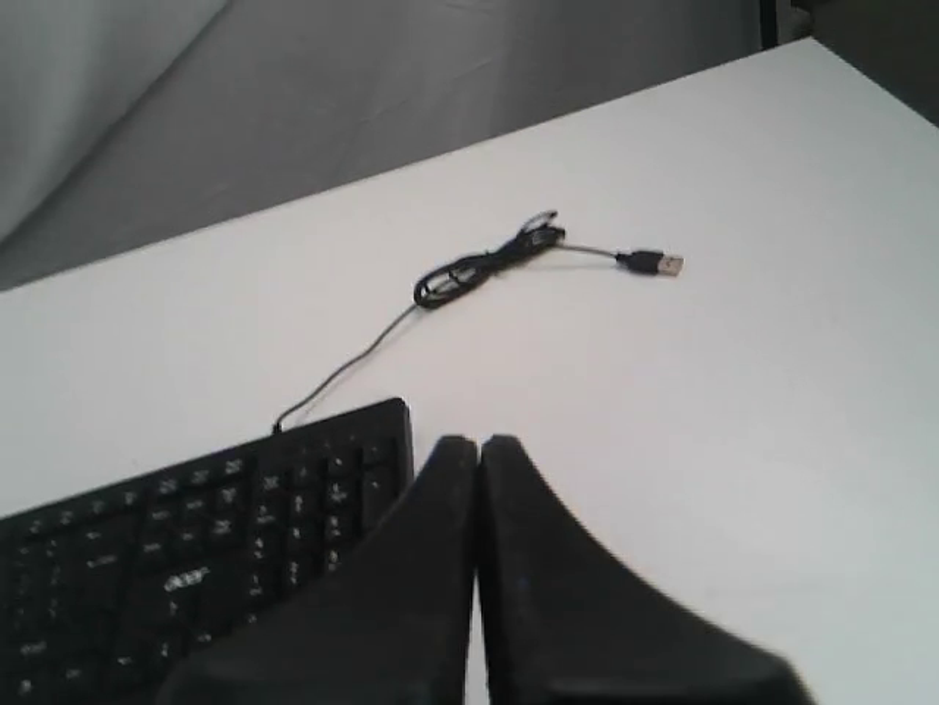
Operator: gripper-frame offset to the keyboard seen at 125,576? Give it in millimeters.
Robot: left: 168 mm; down: 169 mm; forward: 194 mm
